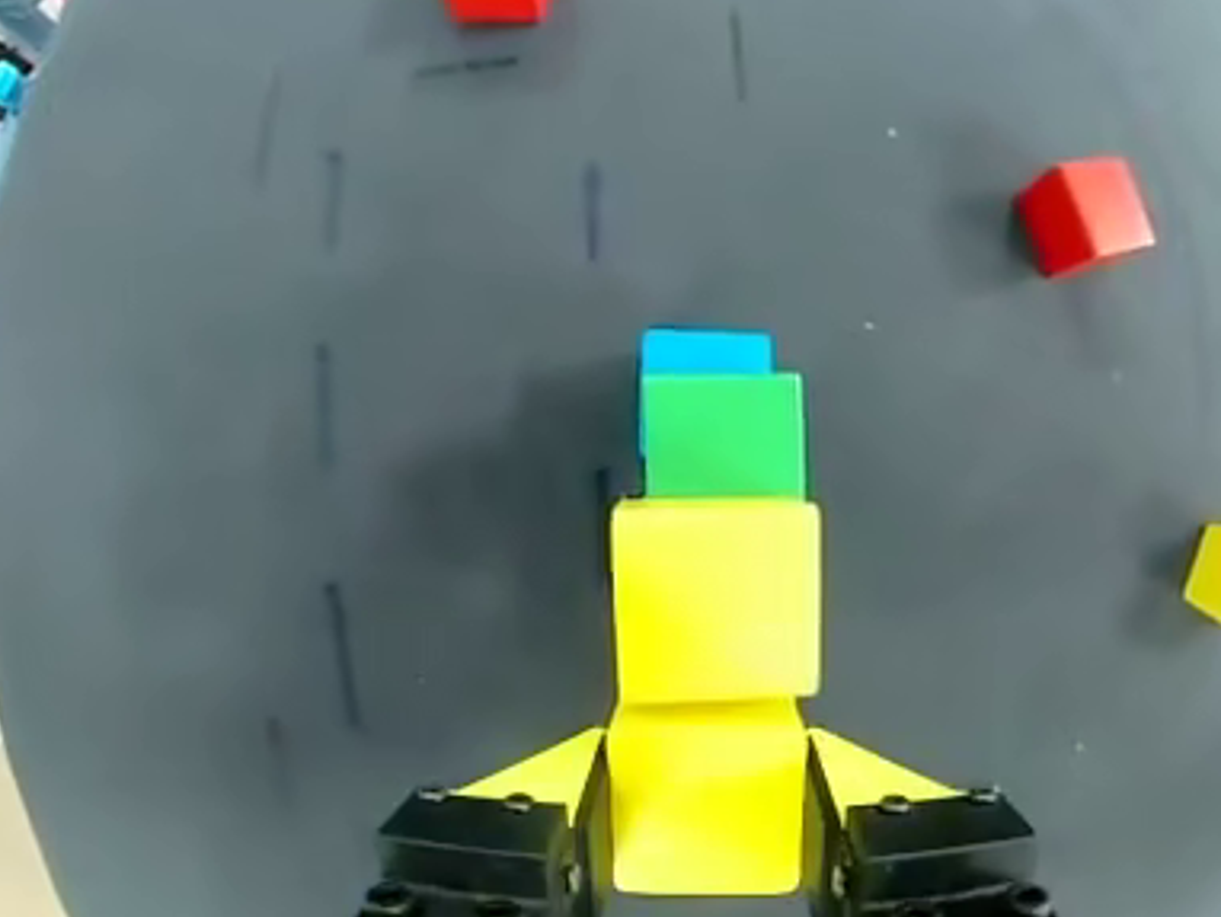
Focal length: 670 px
**Question:** Cutting a strip off one side of this photo to lose the red cube at <1081, 212> but keep the yellow cube at <714, 579>, which side should I cut, right or left?
[A] right [B] left
**Answer:** [A]

**Question:** In a coordinate system for this image where y increases upward, would the yellow cube at <714, 579> get a lower y value than the red cube at <1081, 212>?
[A] no [B] yes
**Answer:** [B]

**Question:** With view-space z negative in front of the camera, would the yellow cube at <714, 579> or the red cube at <1081, 212> have a z of greater magnitude? Pick the yellow cube at <714, 579> or the red cube at <1081, 212>.
[A] the yellow cube [B] the red cube
**Answer:** [B]

**Question:** Moving the center of a region of interest from the yellow cube at <714, 579> over to the red cube at <1081, 212>, is the horizontal move to the right or left?
[A] right [B] left
**Answer:** [A]

**Question:** Would `dist(the yellow cube at <714, 579>) < dist(the red cube at <1081, 212>)` evaluate to true, with dist measured from the camera?
[A] no [B] yes
**Answer:** [B]

